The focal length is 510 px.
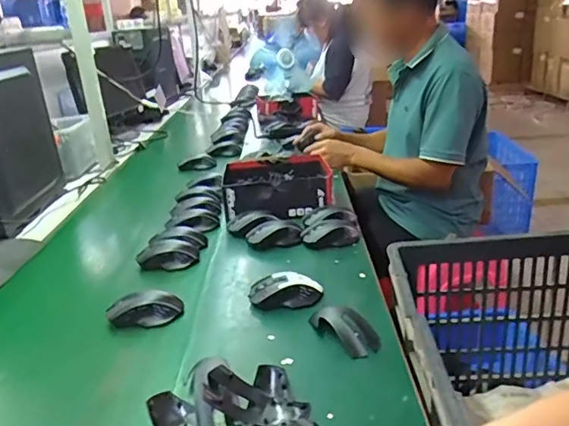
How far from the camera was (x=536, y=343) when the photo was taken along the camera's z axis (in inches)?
35.18

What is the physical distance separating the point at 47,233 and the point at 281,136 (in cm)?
88.5

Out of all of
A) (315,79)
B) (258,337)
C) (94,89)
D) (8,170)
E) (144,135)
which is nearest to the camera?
(258,337)

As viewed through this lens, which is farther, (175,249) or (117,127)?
(117,127)

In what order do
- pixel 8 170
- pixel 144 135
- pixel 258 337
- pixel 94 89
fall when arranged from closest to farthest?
1. pixel 258 337
2. pixel 8 170
3. pixel 94 89
4. pixel 144 135

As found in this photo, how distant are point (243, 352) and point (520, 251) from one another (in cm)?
46.5

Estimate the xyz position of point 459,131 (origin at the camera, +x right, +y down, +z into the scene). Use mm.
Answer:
(452, -211, 1331)

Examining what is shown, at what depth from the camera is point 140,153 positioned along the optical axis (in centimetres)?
188.8

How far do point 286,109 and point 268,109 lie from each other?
0.080 metres

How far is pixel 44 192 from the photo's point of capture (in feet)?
4.351

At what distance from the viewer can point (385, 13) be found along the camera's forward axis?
1.636 meters

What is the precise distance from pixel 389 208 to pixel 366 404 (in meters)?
1.003

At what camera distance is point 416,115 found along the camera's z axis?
138.5cm

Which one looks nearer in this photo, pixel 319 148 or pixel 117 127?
pixel 319 148

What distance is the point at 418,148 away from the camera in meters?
1.410

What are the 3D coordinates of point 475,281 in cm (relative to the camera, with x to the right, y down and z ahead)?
(31.4, 11.3, 84.6)

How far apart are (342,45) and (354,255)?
77.34 inches

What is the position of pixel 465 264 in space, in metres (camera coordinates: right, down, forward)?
(0.292, 0.083, 0.831)

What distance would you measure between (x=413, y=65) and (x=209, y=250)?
77.4 centimetres

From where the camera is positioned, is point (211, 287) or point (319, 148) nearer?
point (211, 287)

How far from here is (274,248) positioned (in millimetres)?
1002

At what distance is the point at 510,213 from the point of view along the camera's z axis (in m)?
2.688

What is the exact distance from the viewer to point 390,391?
626 millimetres
